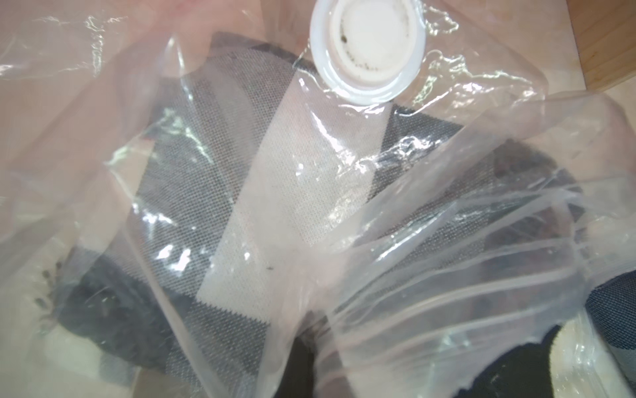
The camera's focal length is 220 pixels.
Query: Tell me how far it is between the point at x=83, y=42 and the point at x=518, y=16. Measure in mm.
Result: Straight-line distance, the point at x=83, y=42 to the point at x=518, y=16: 522 mm.
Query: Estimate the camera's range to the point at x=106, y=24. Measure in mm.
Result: The point at x=106, y=24 has a depth from the camera of 250 mm.
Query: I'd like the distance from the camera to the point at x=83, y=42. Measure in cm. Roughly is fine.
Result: The estimated depth of the point at x=83, y=42 from the camera is 24 cm.
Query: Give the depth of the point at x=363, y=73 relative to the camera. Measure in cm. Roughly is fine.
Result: The point at x=363, y=73 is at a depth of 8 cm.
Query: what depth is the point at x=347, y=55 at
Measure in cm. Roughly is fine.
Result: From the viewpoint of this photo, the point at x=347, y=55 is 8 cm away.
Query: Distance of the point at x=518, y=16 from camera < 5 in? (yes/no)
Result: No.
